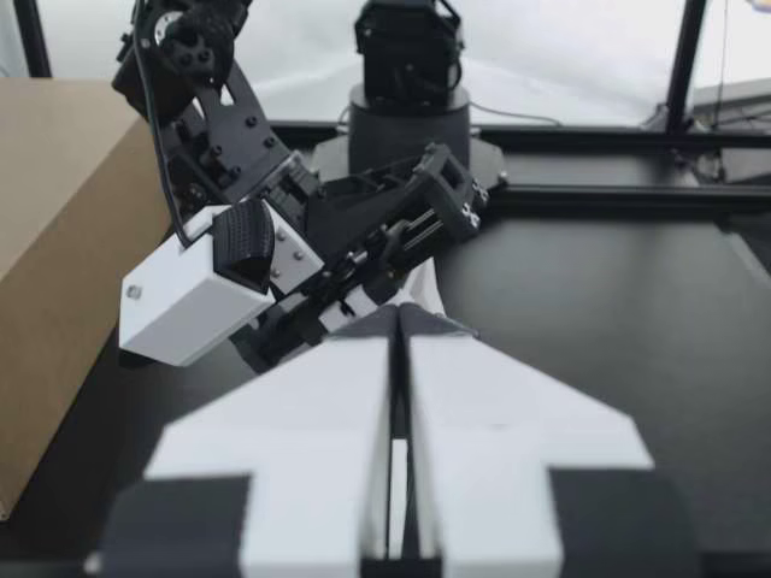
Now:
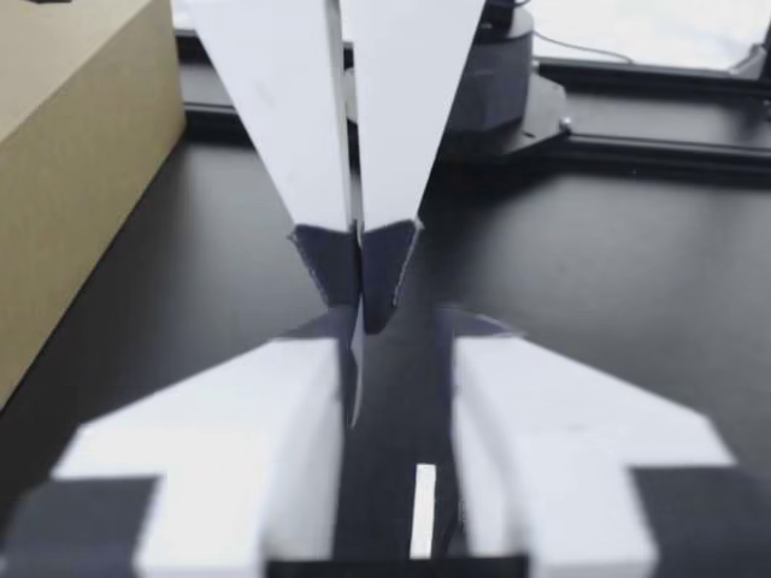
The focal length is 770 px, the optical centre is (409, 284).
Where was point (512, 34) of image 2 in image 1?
[452, 107]
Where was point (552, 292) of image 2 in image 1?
[501, 309]
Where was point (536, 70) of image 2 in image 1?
[476, 135]
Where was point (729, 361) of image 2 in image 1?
[645, 351]
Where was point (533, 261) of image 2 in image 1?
[484, 288]
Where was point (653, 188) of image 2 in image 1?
[581, 224]
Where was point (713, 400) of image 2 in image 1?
[633, 380]
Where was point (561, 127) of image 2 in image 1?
[500, 179]
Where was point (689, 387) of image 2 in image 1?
[614, 371]
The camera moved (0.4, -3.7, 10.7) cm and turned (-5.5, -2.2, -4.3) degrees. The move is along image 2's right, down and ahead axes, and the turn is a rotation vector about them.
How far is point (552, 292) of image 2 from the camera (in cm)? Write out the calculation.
In image 1: (501, 309)
Lens distortion: small
With the camera's turn undone = (501, 309) rotated by (5.5, 2.2, 4.3) degrees = (532, 243)
Disparity in y = 243 - 292 = -49 px
Pixels from centre = 243 - 284 = -41 px
Depth = (focal length * move down - pixels from centre * move ahead) / disparity = (770 * (-3.7) - (-41) * 10.7) / (-49) = (-2849 - (-438.7)) / (-49) = -2410.3 / (-49) = 49.2 cm
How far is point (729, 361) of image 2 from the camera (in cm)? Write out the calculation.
In image 1: (645, 351)
Lens distortion: small
With the camera's turn undone = (645, 351) rotated by (5.5, 2.2, 4.3) degrees = (674, 296)
Disparity in y = 296 - 361 = -65 px
Pixels from centre = 296 - 284 = 12 px
Depth = (focal length * move down - pixels from centre * move ahead) / disparity = (770 * (-3.7) - 12 * 10.7) / (-65) = (-2849 - 128.4) / (-65) = -2977.4 / (-65) = 45.8 cm
